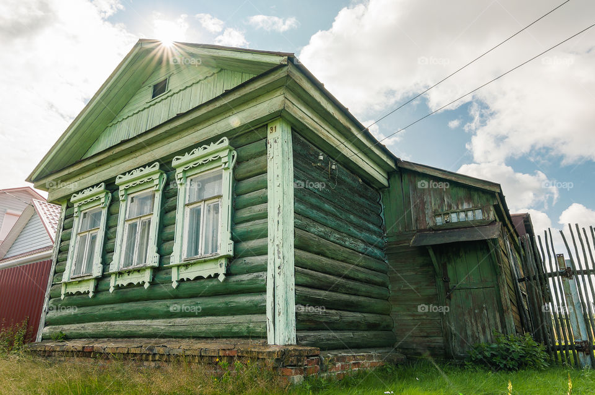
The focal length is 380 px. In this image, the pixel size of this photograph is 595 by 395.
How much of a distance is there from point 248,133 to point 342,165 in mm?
2133

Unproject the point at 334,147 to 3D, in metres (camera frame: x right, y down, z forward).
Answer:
(0.66, -0.88, 6.76)

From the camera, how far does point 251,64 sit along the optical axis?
20.2ft

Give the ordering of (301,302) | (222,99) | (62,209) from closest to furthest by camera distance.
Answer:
(301,302), (222,99), (62,209)

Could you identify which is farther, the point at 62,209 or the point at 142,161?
the point at 62,209

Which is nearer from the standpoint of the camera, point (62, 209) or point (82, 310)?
point (82, 310)

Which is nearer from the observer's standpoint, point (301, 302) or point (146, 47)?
point (301, 302)

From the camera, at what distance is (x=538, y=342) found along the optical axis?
720cm

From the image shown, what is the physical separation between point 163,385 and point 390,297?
199 inches

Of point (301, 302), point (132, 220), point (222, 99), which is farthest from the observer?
point (132, 220)

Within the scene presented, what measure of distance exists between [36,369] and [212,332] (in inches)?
113

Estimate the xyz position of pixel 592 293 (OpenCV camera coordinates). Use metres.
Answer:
(5.19, 1.69, 6.74)

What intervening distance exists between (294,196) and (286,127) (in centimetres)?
105

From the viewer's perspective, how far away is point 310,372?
15.0 feet

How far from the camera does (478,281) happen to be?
7273 mm

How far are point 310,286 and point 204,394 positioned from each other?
1.98 metres

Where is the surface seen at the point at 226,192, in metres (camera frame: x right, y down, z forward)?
(-1.07, -0.08, 5.76)

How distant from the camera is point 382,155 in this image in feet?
26.2

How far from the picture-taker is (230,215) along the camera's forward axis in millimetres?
5582

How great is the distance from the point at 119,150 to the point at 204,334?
437 centimetres

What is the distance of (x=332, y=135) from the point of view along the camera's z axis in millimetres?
6703

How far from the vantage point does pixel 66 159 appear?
9.59 m

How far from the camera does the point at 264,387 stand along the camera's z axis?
392cm
